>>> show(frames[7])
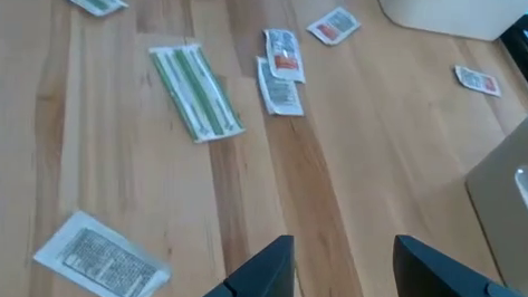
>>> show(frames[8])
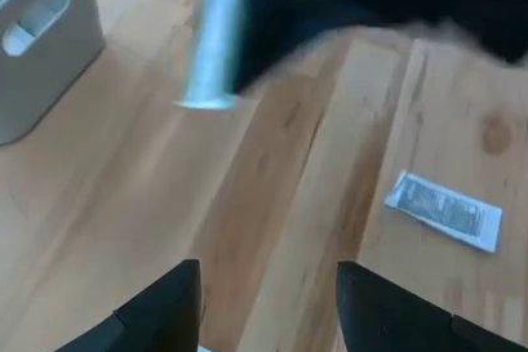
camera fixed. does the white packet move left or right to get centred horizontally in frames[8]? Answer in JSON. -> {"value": "left"}
